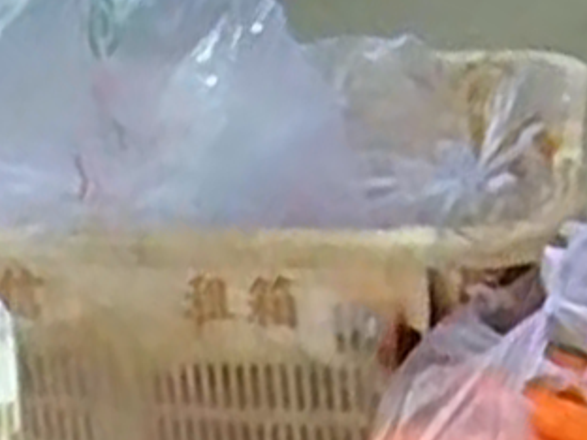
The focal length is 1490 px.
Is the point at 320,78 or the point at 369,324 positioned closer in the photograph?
the point at 369,324

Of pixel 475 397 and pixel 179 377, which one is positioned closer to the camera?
pixel 475 397

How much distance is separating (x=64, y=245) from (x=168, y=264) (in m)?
0.075

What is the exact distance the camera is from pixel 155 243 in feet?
3.454

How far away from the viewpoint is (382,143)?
1.291 metres

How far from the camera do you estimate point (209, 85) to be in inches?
43.98

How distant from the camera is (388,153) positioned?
1.291 metres

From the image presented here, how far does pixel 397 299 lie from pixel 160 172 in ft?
0.653

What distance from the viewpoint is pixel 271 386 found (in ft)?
3.613

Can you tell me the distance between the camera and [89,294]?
1080mm

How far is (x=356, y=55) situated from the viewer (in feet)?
4.170

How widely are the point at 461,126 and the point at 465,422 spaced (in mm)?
438

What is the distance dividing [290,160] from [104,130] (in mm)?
194

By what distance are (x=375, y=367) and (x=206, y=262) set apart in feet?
0.496

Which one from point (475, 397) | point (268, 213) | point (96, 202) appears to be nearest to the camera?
point (475, 397)

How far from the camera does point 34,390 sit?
1.151 m

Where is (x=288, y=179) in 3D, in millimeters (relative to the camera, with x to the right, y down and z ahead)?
(-4, -33, 1207)

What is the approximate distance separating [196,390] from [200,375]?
1.5 cm

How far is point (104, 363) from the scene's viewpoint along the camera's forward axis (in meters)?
1.118

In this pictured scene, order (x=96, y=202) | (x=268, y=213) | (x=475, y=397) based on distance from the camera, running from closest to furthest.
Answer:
(x=475, y=397)
(x=96, y=202)
(x=268, y=213)

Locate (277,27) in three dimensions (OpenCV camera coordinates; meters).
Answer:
(-0.012, -0.147, 1.131)

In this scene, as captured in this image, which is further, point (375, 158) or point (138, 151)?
point (375, 158)

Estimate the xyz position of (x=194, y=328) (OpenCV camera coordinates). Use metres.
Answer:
(-0.072, 0.078, 1.084)
